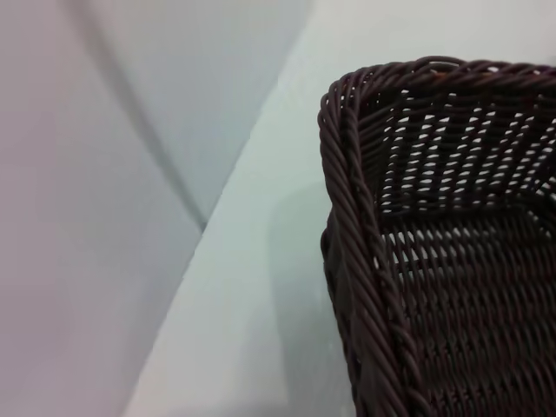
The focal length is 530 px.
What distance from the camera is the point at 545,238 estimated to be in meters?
0.397

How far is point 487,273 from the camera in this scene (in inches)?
15.06

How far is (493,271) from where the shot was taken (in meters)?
0.383

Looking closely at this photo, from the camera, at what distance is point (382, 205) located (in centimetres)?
40.0

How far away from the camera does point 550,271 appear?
15.08 inches

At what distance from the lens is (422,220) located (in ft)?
1.336

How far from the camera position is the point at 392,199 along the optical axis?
395 mm

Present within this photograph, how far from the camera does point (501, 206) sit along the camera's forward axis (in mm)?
411

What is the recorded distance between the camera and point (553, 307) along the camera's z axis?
36.8 cm
